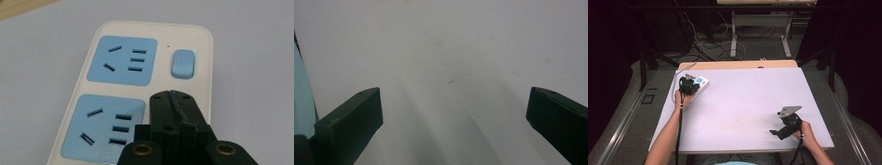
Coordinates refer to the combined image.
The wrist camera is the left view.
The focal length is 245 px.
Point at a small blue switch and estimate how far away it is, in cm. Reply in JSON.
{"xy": [182, 64], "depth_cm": 12.7}
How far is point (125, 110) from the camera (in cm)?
11.7
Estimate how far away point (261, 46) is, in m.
0.17
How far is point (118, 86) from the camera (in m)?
0.12
